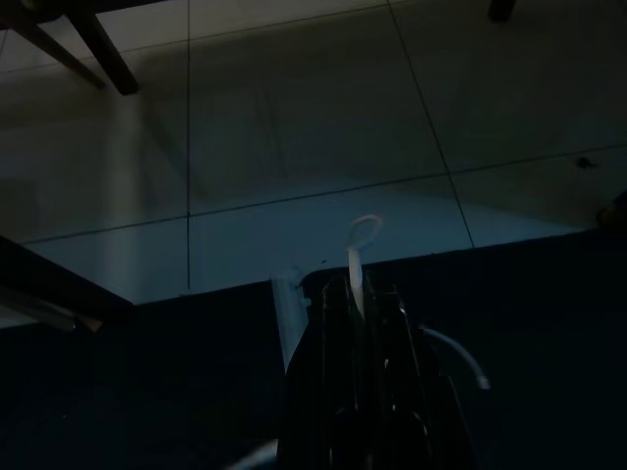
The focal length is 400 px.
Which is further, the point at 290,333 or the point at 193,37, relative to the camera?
the point at 193,37

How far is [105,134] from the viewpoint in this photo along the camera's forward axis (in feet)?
3.254

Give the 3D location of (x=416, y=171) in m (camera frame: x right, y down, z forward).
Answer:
(0.222, -0.137, 0.896)

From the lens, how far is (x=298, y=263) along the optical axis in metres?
0.817

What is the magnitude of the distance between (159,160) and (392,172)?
0.554 meters

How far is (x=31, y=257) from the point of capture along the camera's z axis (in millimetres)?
548

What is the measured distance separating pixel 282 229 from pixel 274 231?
1.7cm

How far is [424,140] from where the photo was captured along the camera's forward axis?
928 millimetres

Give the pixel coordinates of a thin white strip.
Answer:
(355, 260)

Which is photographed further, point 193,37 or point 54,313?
point 193,37

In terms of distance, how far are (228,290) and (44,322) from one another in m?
0.351

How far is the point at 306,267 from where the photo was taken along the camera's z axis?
31.93 inches

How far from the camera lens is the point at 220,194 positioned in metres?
0.900

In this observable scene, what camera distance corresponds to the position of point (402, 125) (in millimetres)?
948

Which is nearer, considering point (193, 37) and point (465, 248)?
point (465, 248)

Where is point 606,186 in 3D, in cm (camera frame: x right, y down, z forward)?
(62.3, -9.9, 85.1)

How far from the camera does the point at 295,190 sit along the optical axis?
894 mm

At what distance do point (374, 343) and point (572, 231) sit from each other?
89.9 centimetres
